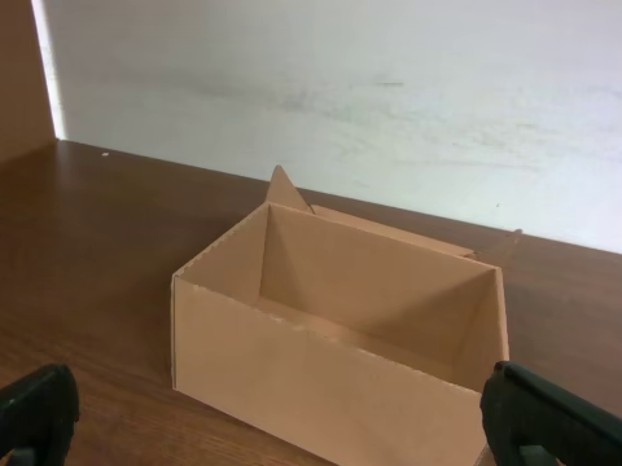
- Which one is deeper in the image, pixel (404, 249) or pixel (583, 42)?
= pixel (583, 42)
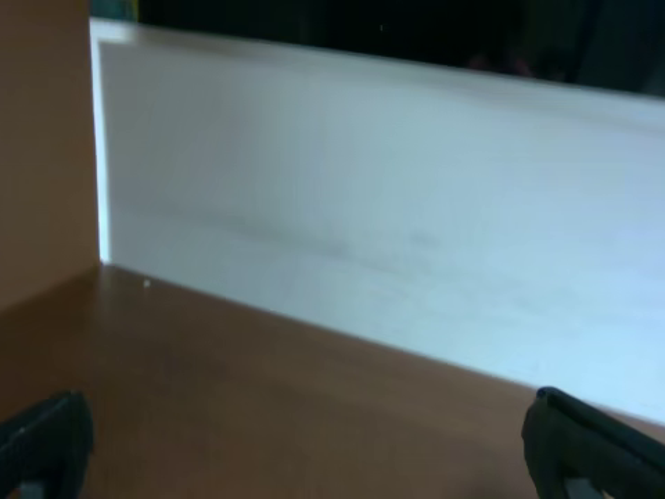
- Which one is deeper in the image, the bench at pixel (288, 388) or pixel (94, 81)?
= pixel (94, 81)
